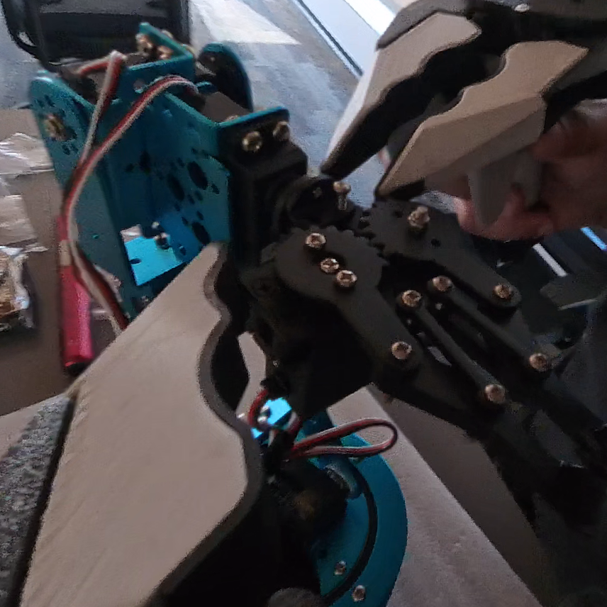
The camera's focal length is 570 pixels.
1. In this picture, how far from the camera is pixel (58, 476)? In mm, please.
84 mm
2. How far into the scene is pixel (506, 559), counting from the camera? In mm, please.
349 mm
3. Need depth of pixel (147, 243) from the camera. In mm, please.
207 mm
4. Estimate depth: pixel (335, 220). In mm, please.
153 mm
